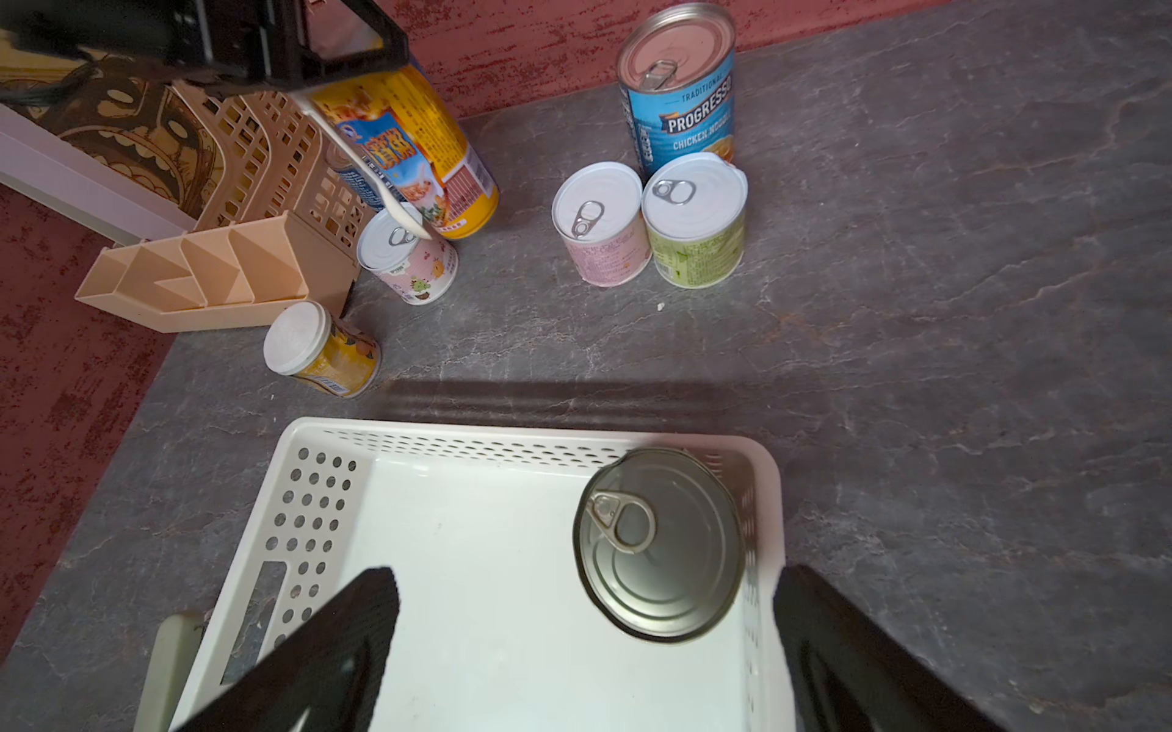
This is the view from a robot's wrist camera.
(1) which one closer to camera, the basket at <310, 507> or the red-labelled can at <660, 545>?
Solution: red-labelled can
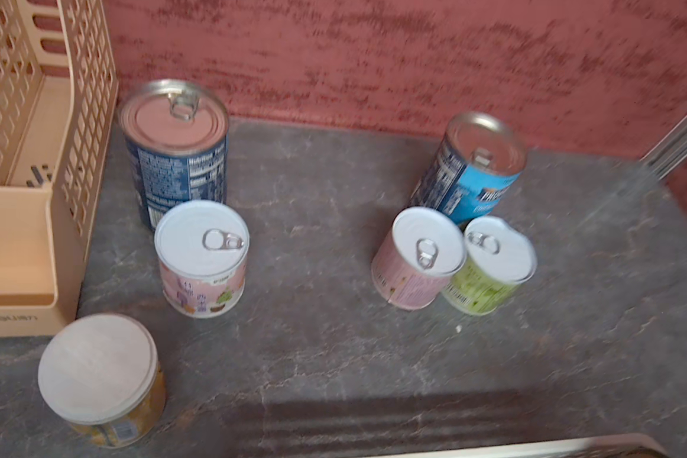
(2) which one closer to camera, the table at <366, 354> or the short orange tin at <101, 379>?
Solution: short orange tin
